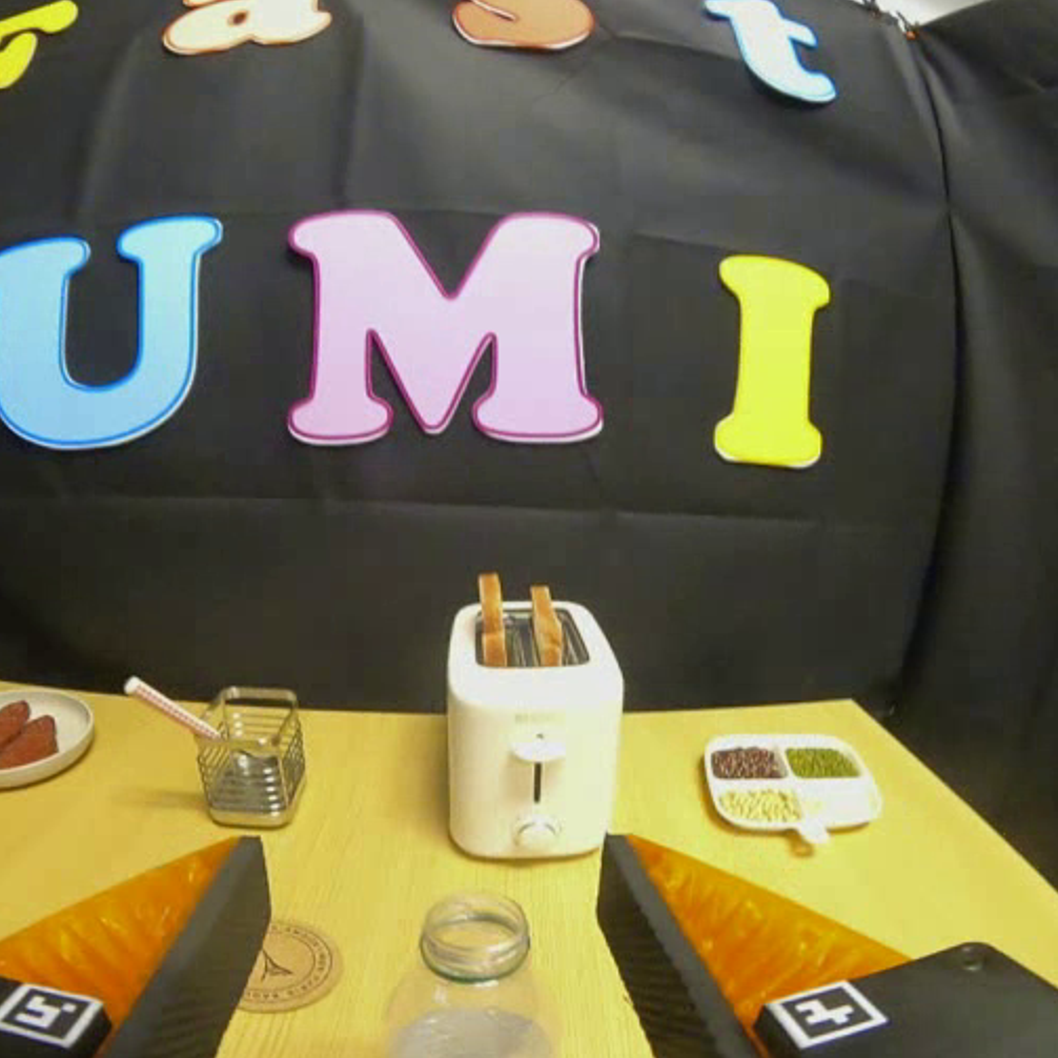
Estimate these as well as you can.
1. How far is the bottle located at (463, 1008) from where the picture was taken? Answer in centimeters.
~16.9 centimeters
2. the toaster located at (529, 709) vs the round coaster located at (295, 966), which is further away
The toaster
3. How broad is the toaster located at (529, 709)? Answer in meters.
~0.112 meters
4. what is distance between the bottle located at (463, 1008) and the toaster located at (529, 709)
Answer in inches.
~10.5 inches
